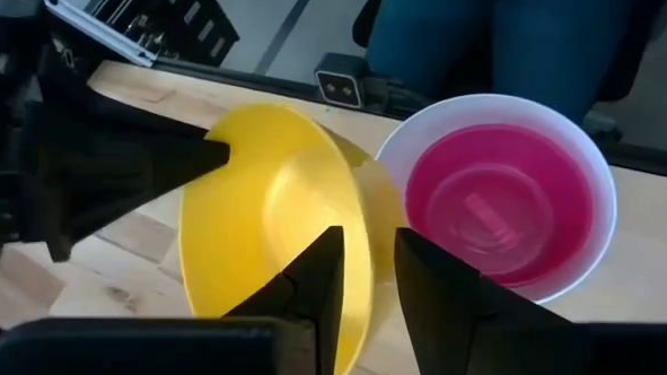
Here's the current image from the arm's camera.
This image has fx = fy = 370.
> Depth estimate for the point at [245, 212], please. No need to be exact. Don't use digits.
eight inches
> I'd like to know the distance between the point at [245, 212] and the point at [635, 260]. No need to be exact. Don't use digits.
eleven inches
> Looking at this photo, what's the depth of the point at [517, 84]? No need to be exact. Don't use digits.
twenty-four inches
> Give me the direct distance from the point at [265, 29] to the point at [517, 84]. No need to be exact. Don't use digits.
forty-five inches
